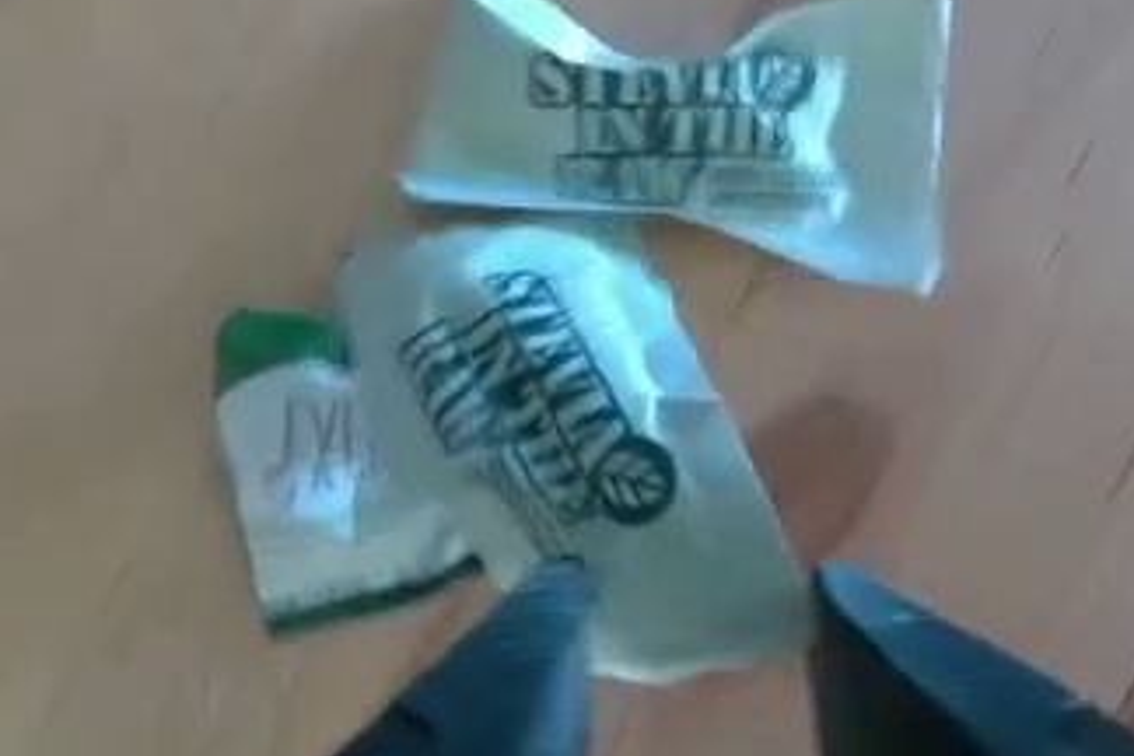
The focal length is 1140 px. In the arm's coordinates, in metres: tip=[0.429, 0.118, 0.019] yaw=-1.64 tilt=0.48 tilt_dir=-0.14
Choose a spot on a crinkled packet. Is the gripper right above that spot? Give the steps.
Crinkled packet: pixel (568, 442)
Going straight down, the gripper lands at: (711, 604)
Gap right in the image ≈ -0.014 m
Gap up in the image ≈ 0.015 m
Image right, in the arm's axes = (cos(yaw), sin(yaw)) = (cos(-1.64), sin(-1.64)) = (-0.069, -0.998)
Image up, in the arm's axes = (-sin(yaw), cos(yaw)) = (0.998, -0.069)
Move = gap right * image right + gap up * image up = -0.014 * (-0.069, -0.998) + 0.015 * (0.998, -0.069) = (0.016, 0.013) m
Goal = tip + move = (0.429, 0.118) + (0.016, 0.013) = (0.445, 0.131) m
Distance to move = sqrt(0.016^2 + 0.013^2) = 0.021 m
Lined up (within 0.02 m)? 0.021 >= 0.02, so no
